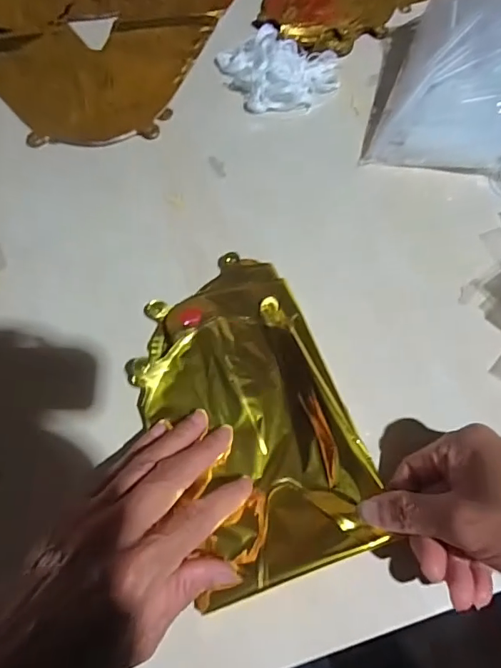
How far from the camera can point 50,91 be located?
0.46m

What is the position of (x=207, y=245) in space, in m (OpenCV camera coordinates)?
(-0.037, -0.076, 0.397)

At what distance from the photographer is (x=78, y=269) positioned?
38.8 cm

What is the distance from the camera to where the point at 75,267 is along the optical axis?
387 millimetres

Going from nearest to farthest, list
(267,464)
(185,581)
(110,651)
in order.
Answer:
1. (110,651)
2. (185,581)
3. (267,464)

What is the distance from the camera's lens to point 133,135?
0.44 m

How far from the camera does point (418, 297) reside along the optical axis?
0.38 meters

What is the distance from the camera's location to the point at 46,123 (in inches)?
17.48

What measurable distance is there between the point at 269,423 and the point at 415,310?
0.497 feet

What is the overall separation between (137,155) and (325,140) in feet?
0.58

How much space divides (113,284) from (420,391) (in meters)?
0.25

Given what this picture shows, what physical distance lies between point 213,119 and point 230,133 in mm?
24

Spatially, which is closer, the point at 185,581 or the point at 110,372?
the point at 185,581

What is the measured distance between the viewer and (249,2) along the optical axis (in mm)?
523

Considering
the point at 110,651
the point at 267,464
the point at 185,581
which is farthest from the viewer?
the point at 267,464

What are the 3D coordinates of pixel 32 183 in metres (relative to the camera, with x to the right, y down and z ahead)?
(-0.195, -0.134, 0.418)

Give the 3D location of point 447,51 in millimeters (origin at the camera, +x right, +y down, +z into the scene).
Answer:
(172, -247, 408)

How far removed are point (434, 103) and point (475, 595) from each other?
37.8cm

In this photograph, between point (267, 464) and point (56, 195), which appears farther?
point (56, 195)

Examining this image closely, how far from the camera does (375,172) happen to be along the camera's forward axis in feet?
1.42

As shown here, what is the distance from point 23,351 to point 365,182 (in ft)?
1.07

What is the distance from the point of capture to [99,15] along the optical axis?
512mm

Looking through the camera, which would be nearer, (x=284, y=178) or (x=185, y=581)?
(x=185, y=581)
